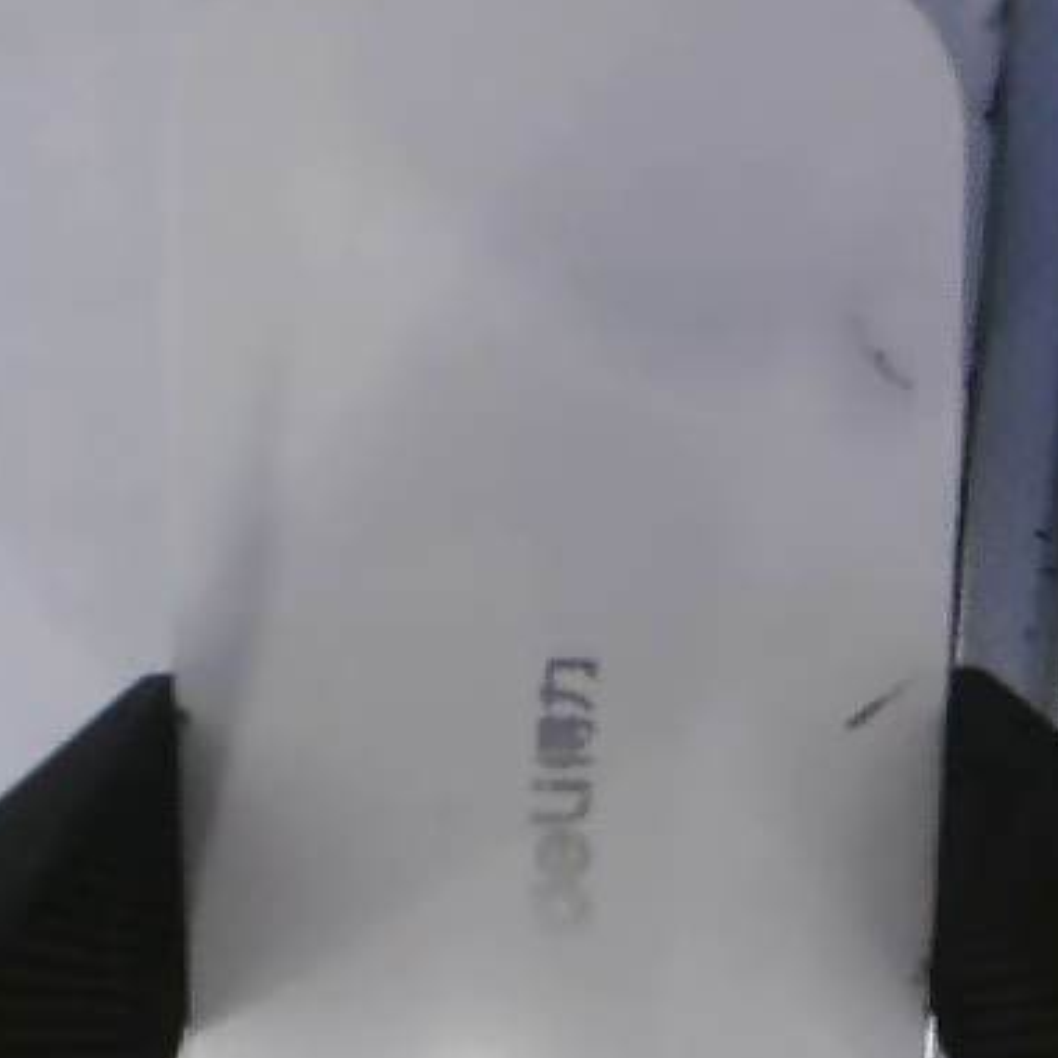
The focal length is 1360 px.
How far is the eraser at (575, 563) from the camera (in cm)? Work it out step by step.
Real size ≈ 5.8 cm
Edge pixels: (188, 561), (951, 566)
Apparent size = sqrt((951 - 188)^2 + (566 - 561)^2) = 763 px
Distance from the camera = focal length * real size / apparent size = 1360 * 5.8 / 763 = 10.3 cm
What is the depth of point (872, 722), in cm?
10.4
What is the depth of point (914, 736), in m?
0.105
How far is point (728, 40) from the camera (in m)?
0.099
